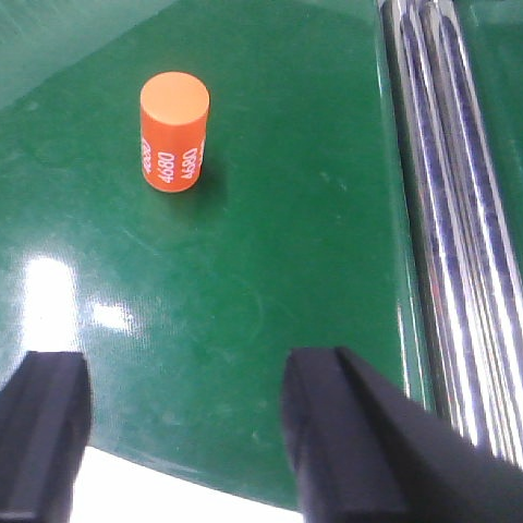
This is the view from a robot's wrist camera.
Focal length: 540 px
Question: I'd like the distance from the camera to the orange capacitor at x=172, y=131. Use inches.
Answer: I'd estimate 13.5 in.

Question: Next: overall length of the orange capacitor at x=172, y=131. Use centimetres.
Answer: It's about 8.7 cm long.

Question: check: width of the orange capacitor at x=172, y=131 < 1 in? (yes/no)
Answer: No

